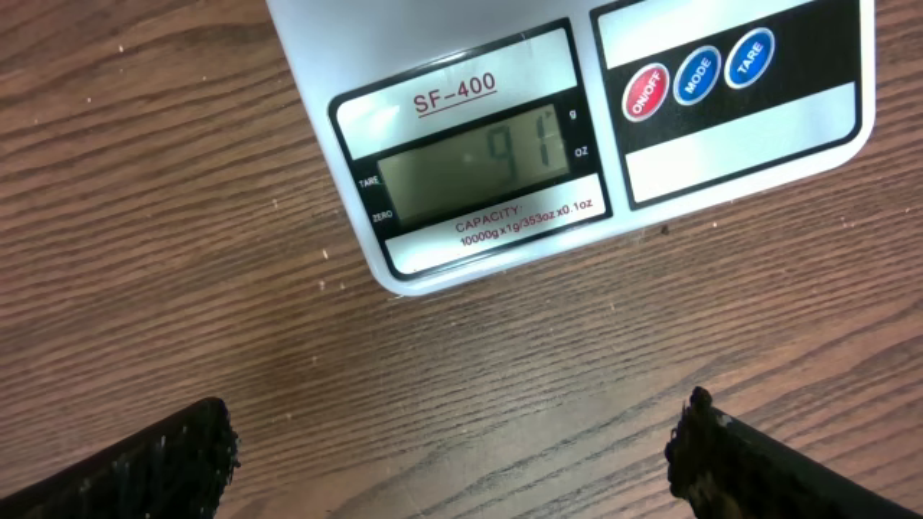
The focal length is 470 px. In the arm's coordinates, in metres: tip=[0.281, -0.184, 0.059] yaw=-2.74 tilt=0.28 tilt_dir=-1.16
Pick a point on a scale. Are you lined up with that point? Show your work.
Scale: at (537, 124)
Spot straight below the gripper: (462, 323)
Error right in the picture ≈ 0.021 m
Error up in the picture ≈ 0.064 m
Picture right, in the arm's axes = (cos(yaw), sin(yaw)) = (cos(-2.74), sin(-2.74)) = (-0.920, -0.391)
Picture up, in the arm's axes = (-sin(yaw), cos(yaw)) = (0.391, -0.920)
Move = error right × picture right + error up × picture up = 0.021 × (-0.920, -0.391) + 0.064 × (0.391, -0.920) = (0.006, -0.067) m
New position = tip + move = (0.281, -0.184) + (0.006, -0.067) = (0.287, -0.251) m
Distance to move = √(0.006² + (-0.067)²) = 0.067 m
Lined up (within 0.02 m)? 0.067 ≥ 0.02, so no
